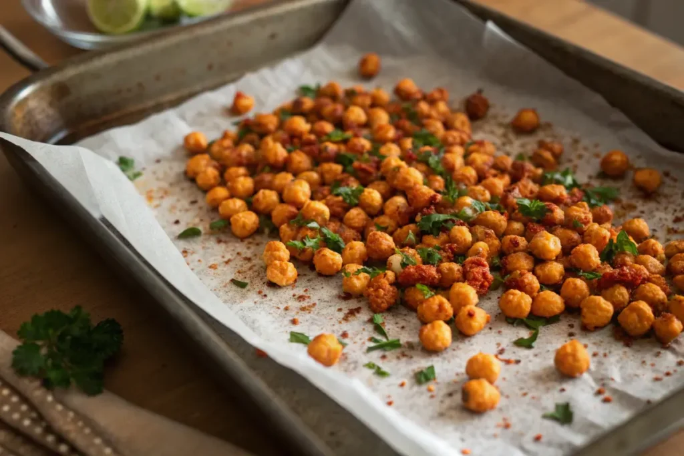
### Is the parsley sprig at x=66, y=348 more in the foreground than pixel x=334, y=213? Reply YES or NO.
YES

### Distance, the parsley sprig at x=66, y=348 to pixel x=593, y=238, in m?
0.229 metres

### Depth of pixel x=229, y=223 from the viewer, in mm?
504 millimetres

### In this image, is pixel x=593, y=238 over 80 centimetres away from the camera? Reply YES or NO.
NO

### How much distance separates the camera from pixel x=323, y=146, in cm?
53.8 centimetres

